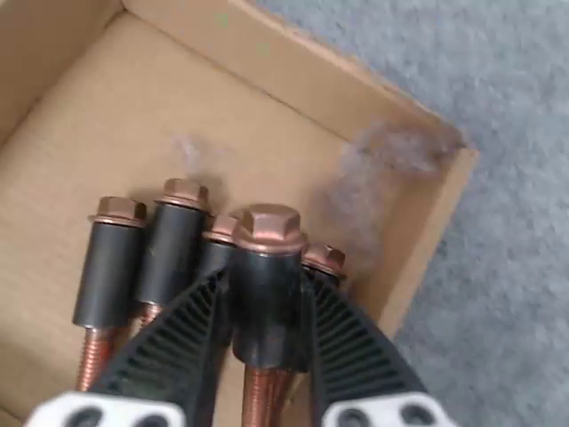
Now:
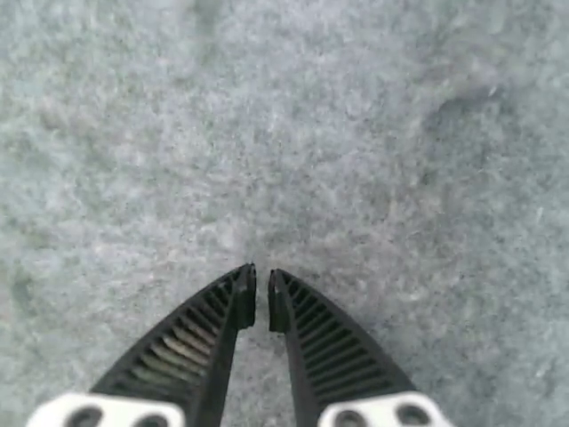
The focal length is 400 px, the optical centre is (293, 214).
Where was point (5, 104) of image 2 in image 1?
out of view
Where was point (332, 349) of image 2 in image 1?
on the gripper
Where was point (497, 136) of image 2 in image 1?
out of view
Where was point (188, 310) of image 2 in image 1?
on the gripper
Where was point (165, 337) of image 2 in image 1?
on the gripper
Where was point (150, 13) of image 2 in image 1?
out of view
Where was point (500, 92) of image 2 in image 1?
out of view
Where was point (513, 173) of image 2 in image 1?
out of view
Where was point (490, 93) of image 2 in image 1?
out of view
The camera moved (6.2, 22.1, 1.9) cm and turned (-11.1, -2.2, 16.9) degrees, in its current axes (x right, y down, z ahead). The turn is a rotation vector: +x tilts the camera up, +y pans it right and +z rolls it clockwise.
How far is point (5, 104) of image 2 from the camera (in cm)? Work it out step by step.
Match in image 1: out of view, so can't triangulate
Estimated depth ≈ 12.9 cm
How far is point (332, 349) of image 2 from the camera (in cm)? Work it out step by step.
Match in image 1: it moves with the camera, so can't triangulate
Estimated depth ≈ 9.4 cm
